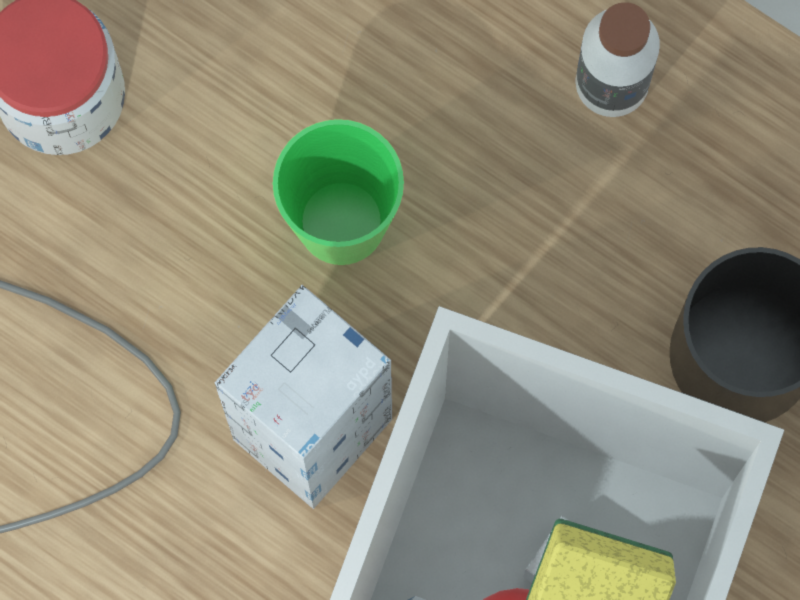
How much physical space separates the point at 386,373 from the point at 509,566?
20.5 centimetres

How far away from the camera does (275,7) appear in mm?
2009

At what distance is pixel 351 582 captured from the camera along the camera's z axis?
1714 mm

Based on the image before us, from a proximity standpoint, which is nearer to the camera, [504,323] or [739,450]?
[739,450]

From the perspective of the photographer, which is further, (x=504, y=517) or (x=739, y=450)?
(x=504, y=517)

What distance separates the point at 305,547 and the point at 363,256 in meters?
0.182

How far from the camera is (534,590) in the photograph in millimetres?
1725

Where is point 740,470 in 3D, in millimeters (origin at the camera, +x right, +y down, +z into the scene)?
(197, 98, 1834)

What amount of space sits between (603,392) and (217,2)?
1.364 feet

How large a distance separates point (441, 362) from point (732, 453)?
173 mm

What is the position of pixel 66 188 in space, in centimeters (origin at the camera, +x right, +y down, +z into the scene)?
(-20.8, -7.0, 198.5)

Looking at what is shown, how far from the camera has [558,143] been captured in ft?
6.531

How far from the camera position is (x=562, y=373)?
5.735 feet

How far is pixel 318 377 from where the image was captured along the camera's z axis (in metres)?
1.759

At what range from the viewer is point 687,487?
6.374 ft

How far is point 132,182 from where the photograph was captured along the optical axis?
198.6 cm
